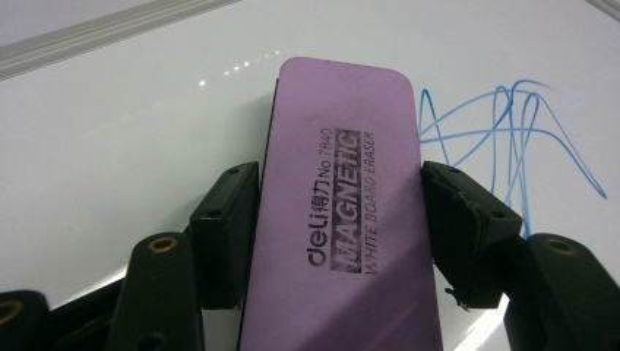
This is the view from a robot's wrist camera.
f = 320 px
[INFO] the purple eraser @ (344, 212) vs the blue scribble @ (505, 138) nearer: The purple eraser
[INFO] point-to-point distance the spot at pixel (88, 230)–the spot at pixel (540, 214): 18 cm
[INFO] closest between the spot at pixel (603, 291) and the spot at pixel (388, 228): The spot at pixel (603, 291)
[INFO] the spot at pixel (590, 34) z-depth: 21 cm
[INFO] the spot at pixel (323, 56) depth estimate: 16 cm
